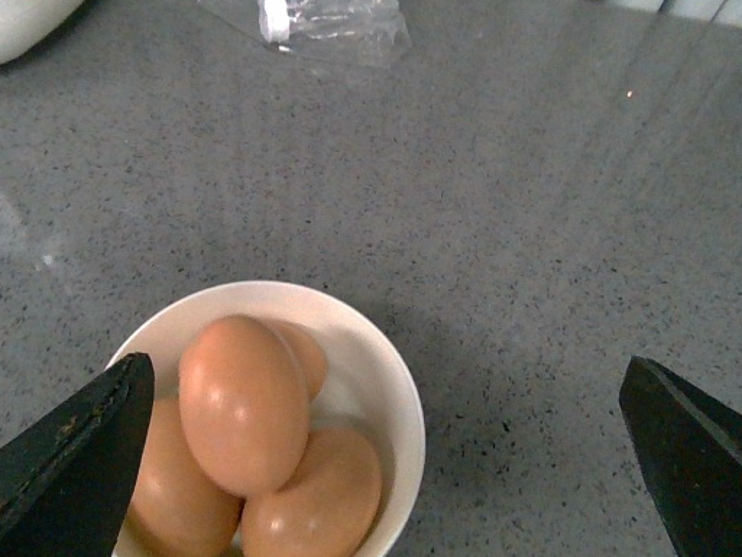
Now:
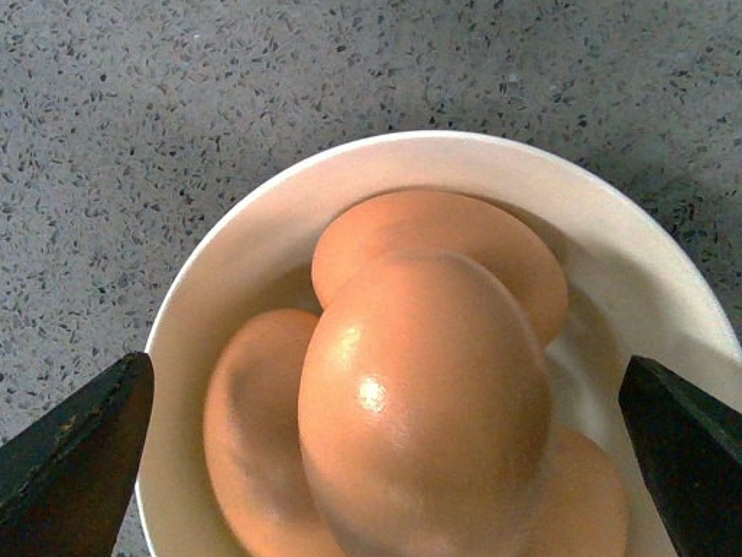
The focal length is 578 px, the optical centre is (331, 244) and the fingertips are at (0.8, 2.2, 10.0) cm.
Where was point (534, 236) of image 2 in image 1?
[304, 334]
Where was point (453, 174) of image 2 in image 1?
[254, 306]
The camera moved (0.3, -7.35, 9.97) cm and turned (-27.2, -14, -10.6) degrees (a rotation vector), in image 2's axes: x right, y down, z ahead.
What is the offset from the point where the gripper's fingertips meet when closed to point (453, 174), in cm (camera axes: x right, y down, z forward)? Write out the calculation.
Same point in image 1: (254, 306)
Lens distortion: small
With the camera's turn undone = (254, 306) rotated by (27.2, 14, 10.6) degrees = (414, 19)
Shift in y = 19 - 174 = -155 px
Pixels from centre = 19 - 244 = -225 px
Depth = (focal length × move down - pixels from centre × move ahead) / shift = (578 × (-7.35) - (-225) × 9.97) / (-155) = (-4248.3 - (-2243.25)) / (-155) = -2005.05 / (-155) = 12.9 cm
Right of the camera = (x - centre x) × depth / focal length = (453 - 331) × 12.9 / 578 = 2.7 cm
Down from the camera = (y - centre y) × depth / focal length = (174 - 244) × 12.9 / 578 = -1.6 cm
Offset = (right, down, depth) - fingertips = (2.7, -1.6, 12.9) - (0.8, 2.2, 10.0) = (1.9, -3.8, 2.9) cm
Is that point where the fingertips would close? no
